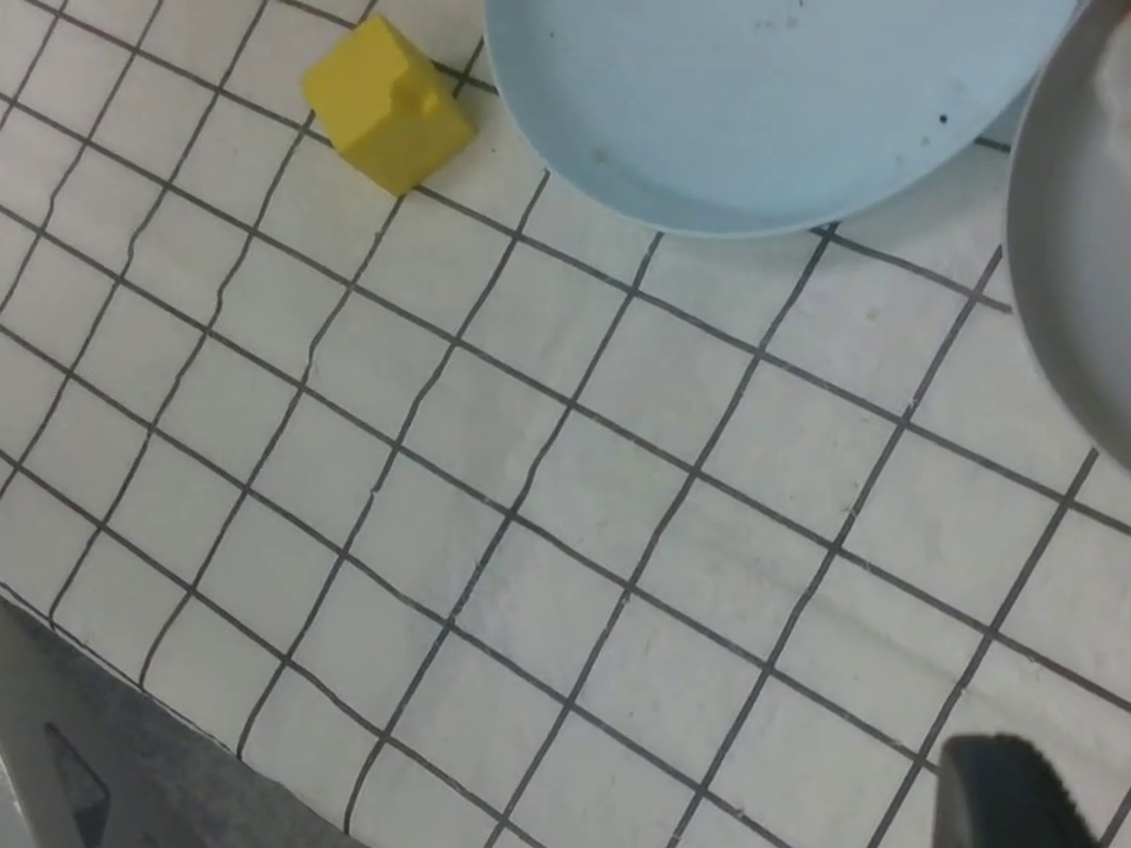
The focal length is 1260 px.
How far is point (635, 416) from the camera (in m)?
0.39
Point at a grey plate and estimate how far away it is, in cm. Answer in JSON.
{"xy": [1092, 315], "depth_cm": 33.6}
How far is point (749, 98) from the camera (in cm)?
38.9
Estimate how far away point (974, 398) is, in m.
0.35
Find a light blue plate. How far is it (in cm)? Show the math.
Pixel: (739, 116)
Edge pixels: (515, 118), (995, 118)
Size in pixels = 995 − 515 = 480 px
Real size ≈ 14.8 cm
Depth = focal length × real size / size in pixels = 1260 × 14.8 / 480 = 38.9 cm
